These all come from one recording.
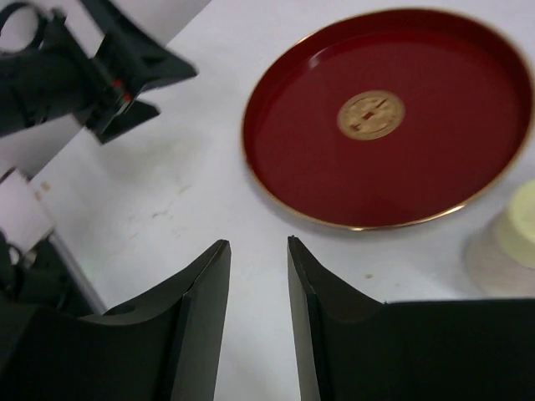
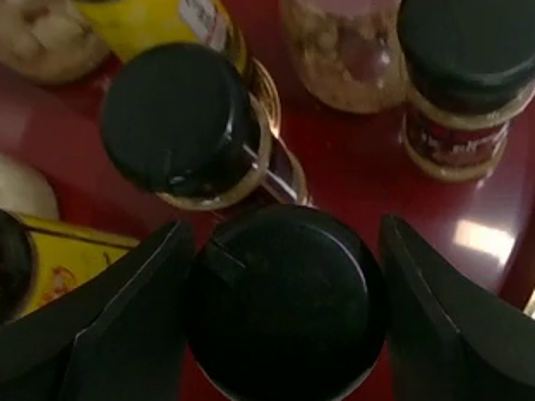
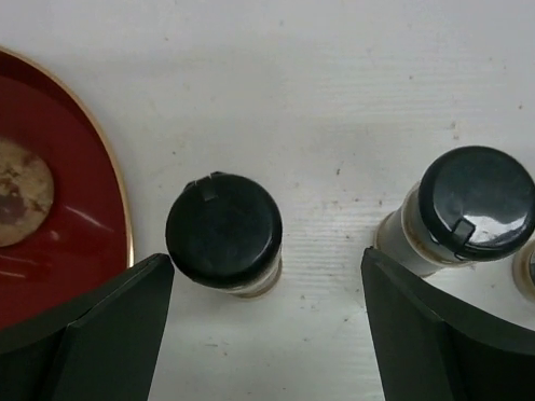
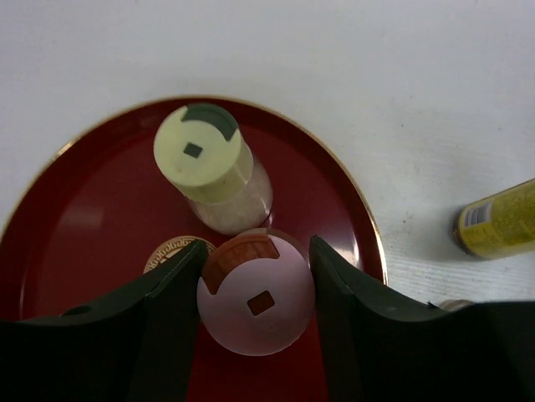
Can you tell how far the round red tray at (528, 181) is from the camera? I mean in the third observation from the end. 25.4 cm.
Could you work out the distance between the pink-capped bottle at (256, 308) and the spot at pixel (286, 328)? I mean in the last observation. 1.4 cm.
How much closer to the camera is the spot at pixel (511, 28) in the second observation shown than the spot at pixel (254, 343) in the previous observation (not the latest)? 7.6 cm.
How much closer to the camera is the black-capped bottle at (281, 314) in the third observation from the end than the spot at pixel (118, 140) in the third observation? 14.5 cm.
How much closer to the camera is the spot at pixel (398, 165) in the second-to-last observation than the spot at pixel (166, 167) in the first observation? 19.9 cm.
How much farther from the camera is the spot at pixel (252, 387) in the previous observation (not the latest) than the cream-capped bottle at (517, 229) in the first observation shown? 5.1 cm.
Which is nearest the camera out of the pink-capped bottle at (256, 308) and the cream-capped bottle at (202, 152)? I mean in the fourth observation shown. The pink-capped bottle.
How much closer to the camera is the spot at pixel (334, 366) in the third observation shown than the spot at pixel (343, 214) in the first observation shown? 10.0 cm.
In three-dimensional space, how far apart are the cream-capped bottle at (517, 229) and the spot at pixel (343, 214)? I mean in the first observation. 16.3 cm.
